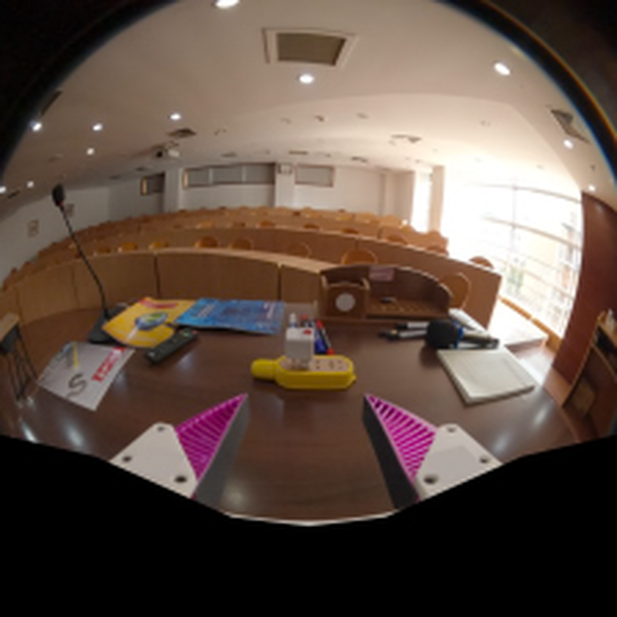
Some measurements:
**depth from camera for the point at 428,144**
about 113.3 inches

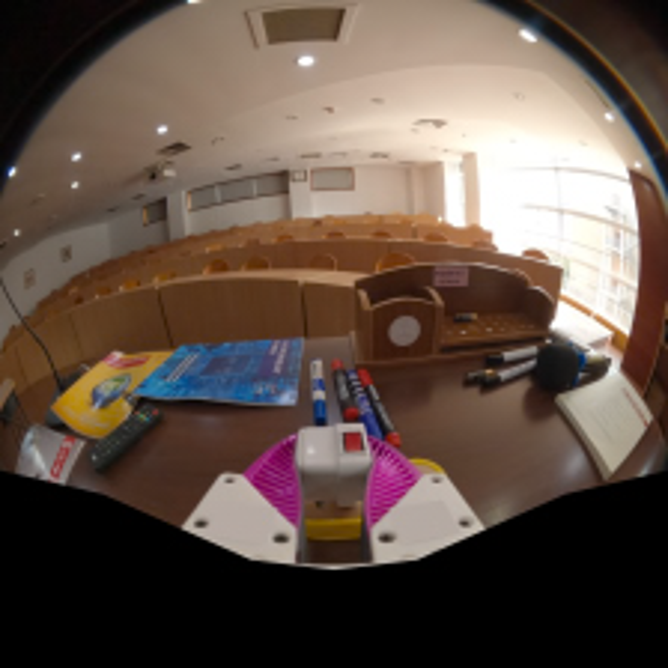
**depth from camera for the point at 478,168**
about 158.0 inches

